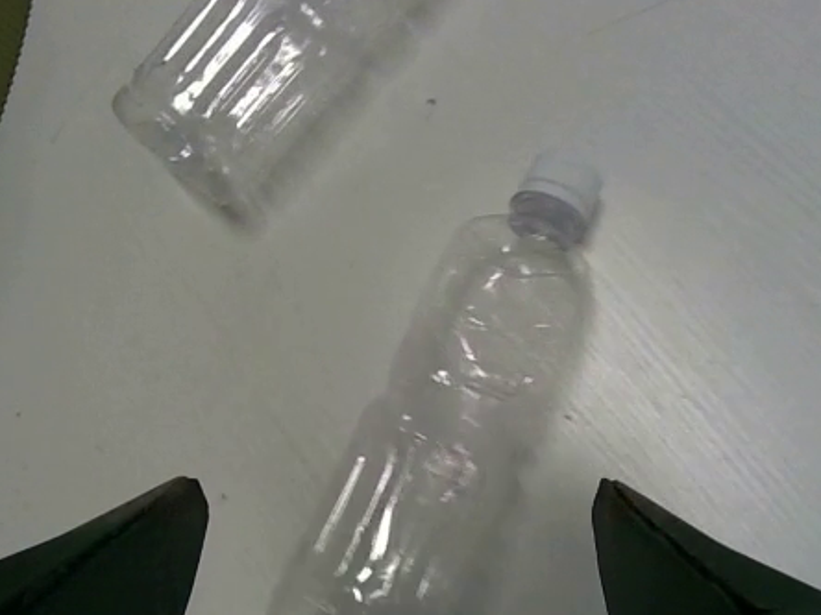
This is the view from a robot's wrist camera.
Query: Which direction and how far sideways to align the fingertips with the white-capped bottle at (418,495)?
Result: 0.1 centimetres right
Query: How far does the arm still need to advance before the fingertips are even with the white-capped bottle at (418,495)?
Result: 8.8 centimetres
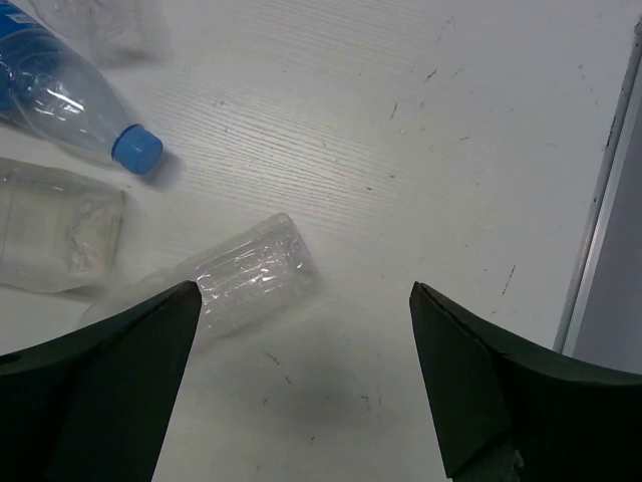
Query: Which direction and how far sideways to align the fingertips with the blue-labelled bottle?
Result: 18.4 centimetres left
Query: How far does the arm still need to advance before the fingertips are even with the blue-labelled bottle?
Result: 17.5 centimetres
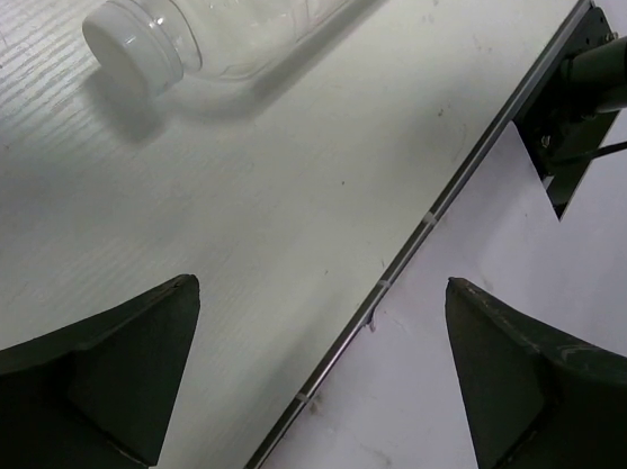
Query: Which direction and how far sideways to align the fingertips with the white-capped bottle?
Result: 5.4 centimetres left
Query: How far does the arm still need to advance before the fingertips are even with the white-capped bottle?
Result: 11.5 centimetres
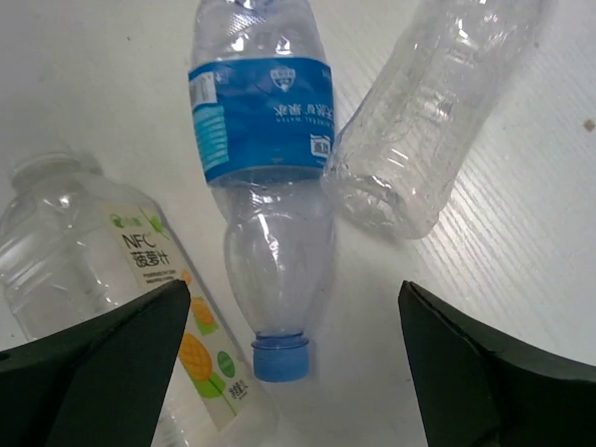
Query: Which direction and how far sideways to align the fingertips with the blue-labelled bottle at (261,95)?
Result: 2.0 centimetres left
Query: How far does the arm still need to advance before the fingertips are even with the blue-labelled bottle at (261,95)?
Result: 11.3 centimetres
